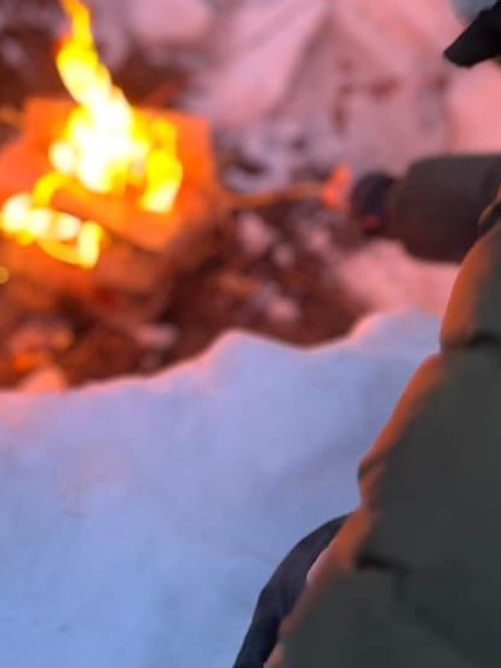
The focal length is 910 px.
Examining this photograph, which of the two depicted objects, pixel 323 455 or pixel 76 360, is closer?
pixel 323 455

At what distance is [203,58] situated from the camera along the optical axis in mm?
1783

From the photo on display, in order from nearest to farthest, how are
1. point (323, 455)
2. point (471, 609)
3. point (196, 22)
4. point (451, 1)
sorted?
point (471, 609) → point (451, 1) → point (323, 455) → point (196, 22)

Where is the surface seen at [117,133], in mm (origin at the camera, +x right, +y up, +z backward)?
(-199, 301, -1352)

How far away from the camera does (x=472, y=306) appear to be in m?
0.46

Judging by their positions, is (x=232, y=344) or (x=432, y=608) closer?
(x=432, y=608)

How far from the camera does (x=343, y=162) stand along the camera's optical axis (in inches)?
67.3

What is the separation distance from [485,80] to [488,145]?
0.38 feet

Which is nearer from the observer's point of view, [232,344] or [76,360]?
[232,344]

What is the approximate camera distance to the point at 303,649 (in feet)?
1.45

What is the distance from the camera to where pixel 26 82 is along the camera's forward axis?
5.75ft

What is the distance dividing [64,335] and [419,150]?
0.72m

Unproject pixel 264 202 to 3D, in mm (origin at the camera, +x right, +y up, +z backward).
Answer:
(26, 243, -1672)

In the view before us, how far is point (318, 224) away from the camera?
1.66 m

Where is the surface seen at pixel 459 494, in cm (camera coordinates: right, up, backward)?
(9, -7, -41)

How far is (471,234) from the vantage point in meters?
1.11

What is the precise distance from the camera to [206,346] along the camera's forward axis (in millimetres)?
1547

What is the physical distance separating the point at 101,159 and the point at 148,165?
0.27 ft

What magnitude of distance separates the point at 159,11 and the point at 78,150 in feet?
1.65

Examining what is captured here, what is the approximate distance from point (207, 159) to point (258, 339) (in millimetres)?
460

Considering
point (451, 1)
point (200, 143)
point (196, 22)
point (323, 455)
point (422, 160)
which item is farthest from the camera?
point (196, 22)

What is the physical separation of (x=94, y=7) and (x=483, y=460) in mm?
1587

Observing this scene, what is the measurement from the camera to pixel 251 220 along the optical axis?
1.65 metres
